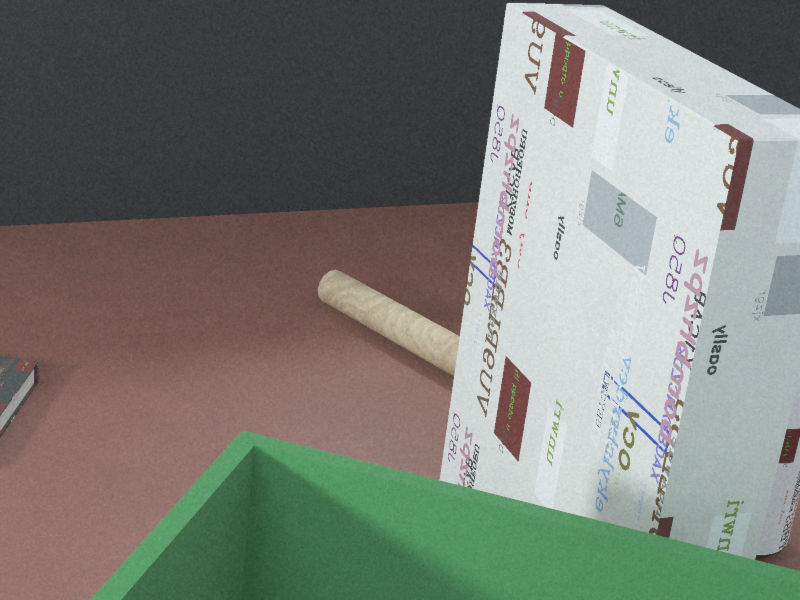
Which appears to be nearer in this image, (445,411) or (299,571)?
(299,571)

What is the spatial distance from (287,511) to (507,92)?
264 millimetres

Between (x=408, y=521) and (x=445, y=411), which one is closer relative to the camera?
(x=408, y=521)

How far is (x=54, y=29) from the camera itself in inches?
43.92

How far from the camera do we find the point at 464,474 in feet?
2.63

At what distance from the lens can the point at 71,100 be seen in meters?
1.14

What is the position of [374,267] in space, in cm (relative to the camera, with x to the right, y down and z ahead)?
(-1.9, -2.5, 116.8)

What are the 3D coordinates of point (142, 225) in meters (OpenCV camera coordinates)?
(-0.201, -0.058, 1.194)

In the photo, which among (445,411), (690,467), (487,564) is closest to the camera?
(487,564)

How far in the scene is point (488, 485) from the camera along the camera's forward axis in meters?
0.77

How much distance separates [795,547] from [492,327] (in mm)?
238

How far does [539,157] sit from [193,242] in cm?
52.0

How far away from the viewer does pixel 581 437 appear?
68.0 cm

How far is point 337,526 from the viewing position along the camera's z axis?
554 mm

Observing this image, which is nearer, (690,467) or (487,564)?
(487,564)

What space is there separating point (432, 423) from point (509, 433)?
0.20m

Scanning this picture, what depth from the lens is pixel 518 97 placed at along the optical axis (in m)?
0.72

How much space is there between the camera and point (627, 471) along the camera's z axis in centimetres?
64.3

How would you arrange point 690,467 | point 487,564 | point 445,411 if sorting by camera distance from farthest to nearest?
point 445,411
point 690,467
point 487,564

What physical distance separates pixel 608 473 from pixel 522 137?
0.17 meters

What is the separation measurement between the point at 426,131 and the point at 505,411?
0.57m

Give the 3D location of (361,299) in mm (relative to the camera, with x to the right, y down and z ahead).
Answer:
(-27, 0, 1056)

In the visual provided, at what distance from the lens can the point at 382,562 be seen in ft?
1.82
